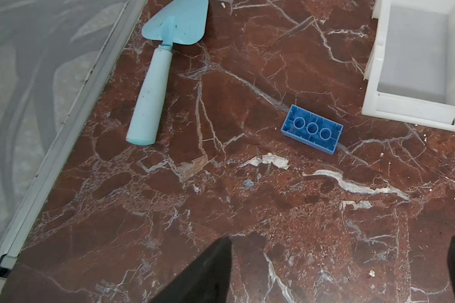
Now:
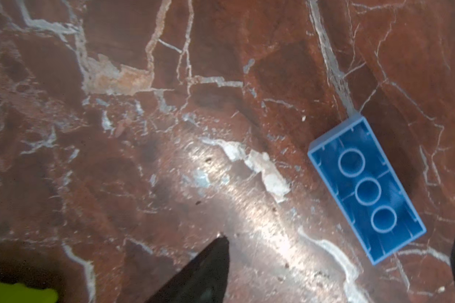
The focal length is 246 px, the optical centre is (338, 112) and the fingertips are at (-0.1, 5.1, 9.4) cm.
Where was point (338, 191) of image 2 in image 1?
[301, 135]
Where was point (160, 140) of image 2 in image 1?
[222, 179]
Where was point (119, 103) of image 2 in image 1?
[198, 176]
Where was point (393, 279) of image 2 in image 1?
[358, 166]
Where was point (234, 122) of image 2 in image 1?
[249, 149]
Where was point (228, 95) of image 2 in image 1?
[240, 141]
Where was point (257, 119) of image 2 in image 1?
[257, 142]
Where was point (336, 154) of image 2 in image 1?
[292, 123]
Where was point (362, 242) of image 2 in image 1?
[323, 147]
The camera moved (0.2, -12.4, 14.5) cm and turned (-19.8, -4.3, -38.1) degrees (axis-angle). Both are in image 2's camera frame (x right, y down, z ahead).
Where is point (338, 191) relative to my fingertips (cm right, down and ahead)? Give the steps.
Match in image 1: (301, 135)
Lens distortion: small
Corrected for the turn = (301, 135) rotated by (19.8, 4.3, 38.1) degrees = (339, 32)
Shift in y = 32 - 191 = -159 px
Pixels from centre = 32 - 112 = -80 px
Depth = (focal length * move down - pixels from centre * move ahead) / shift = (246 * (-12.4) - (-80) * 14.5) / (-159) = (-3050.4 - (-1160)) / (-159) = -1890.4 / (-159) = 11.9 cm
Right of the camera ~ 0.0 cm
Down from the camera ~ 3.6 cm
From the fingertips = (right, down, depth) - fingertips = (0.0, 3.6, 11.9) - (-0.1, 5.1, 9.4) = (0.1, -1.5, 2.5) cm
Between the fingers? no
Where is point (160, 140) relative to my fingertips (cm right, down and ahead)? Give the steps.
Match in image 1: (222, 179)
Lens distortion: small
Corrected for the turn = (222, 179) rotated by (19.8, 4.3, 38.1) degrees = (252, 19)
Shift in y = 19 - 140 = -121 px
Pixels from centre = 19 - 112 = -93 px
Depth = (focal length * move down - pixels from centre * move ahead) / shift = (246 * (-12.4) - (-93) * 14.5) / (-121) = (-3050.4 - (-1348.5)) / (-121) = -1701.9 / (-121) = 14.1 cm
Right of the camera = (x - centre x) * depth / focal length = (160 - 338) * 14.1 / 246 = -10.2 cm
Down from the camera = (y - centre y) * depth / focal length = (140 - 112) * 14.1 / 246 = 1.6 cm
From the fingertips = (right, down, depth) - fingertips = (-10.2, 1.6, 14.1) - (-0.1, 5.1, 9.4) = (-10.1, -3.5, 4.7) cm
Between the fingers? no
